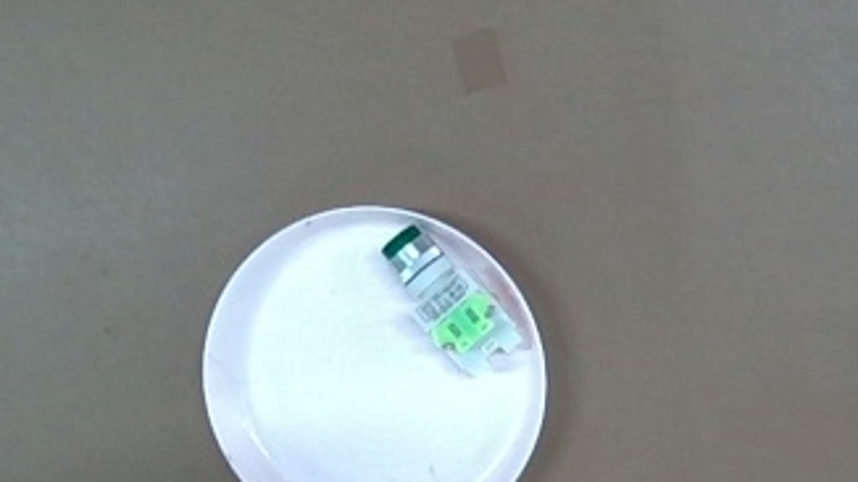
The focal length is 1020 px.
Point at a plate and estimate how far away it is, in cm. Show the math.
Position in the image: (351, 428)
Edge pixels: (203, 377), (546, 377)
Span in the image = 546 - 203 = 343 px
Real span ≈ 18.6 cm
Distance = focal length * real span / span in the image = 1020 * 18.6 / 343 = 55.3 cm
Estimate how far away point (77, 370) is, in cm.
56.8
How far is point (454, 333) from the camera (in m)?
0.53
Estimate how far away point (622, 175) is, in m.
0.54
